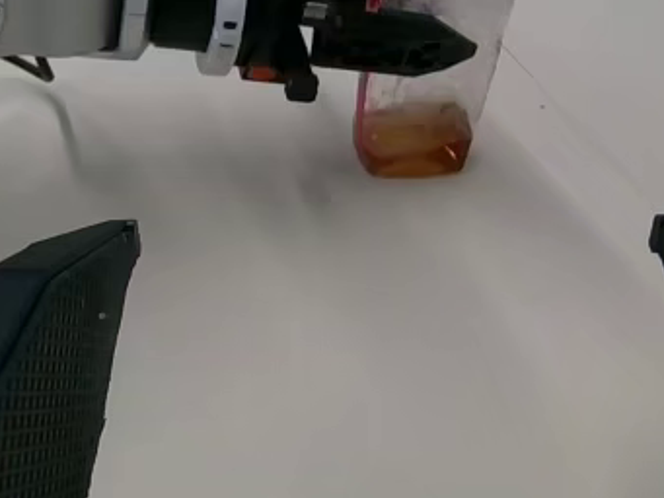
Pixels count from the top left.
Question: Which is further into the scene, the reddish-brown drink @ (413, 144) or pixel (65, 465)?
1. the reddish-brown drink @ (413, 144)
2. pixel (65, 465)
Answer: 1. the reddish-brown drink @ (413, 144)

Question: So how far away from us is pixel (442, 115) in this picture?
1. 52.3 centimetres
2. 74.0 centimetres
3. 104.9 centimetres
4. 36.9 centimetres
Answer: 4. 36.9 centimetres

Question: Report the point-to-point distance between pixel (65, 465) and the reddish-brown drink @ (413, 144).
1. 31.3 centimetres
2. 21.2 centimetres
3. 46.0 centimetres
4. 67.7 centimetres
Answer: 1. 31.3 centimetres

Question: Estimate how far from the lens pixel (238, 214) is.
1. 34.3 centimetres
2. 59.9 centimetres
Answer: 1. 34.3 centimetres

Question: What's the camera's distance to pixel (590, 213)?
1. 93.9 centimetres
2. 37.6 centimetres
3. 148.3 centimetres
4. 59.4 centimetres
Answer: 2. 37.6 centimetres

